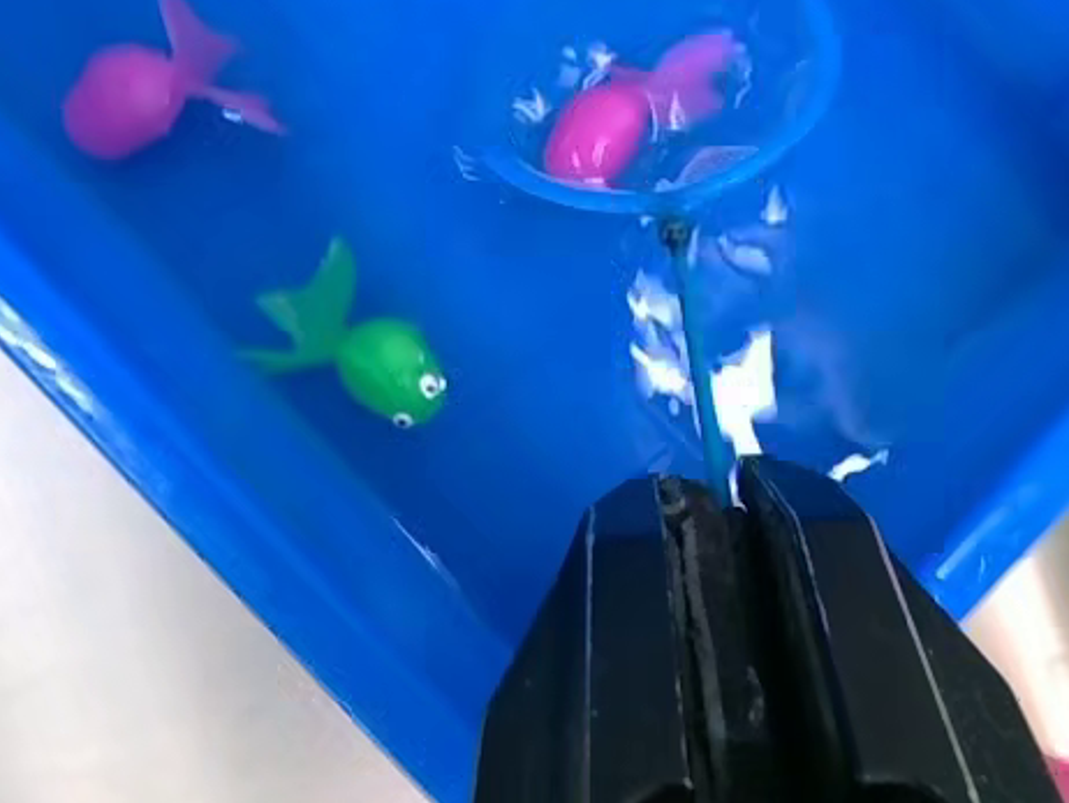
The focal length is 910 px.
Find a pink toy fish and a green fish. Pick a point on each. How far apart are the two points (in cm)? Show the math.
Pink toy fish: pixel (130, 93), depth ≈ 15.5 cm
Green fish: pixel (382, 359), depth ≈ 15.4 cm
Difference across the image ≈ 6.5 cm
Depth difference = 15.5 - 15.4 = 0.1 cm
Distance = √(difference across the image² + depth difference²) = √(6.5² + 0.1²) = 6.5 cm
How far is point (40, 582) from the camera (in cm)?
16.9
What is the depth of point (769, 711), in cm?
6.4
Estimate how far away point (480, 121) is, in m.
0.169
